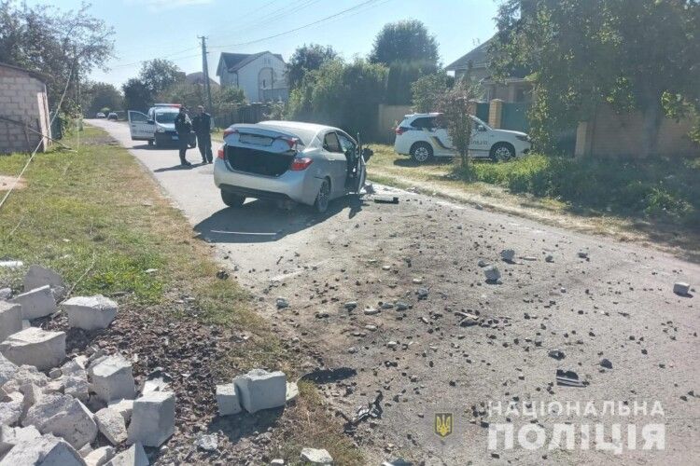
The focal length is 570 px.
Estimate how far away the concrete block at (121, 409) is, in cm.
352.9
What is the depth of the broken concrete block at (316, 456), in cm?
320.1
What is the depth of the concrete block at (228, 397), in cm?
362.7
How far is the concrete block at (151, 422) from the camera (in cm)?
331.2
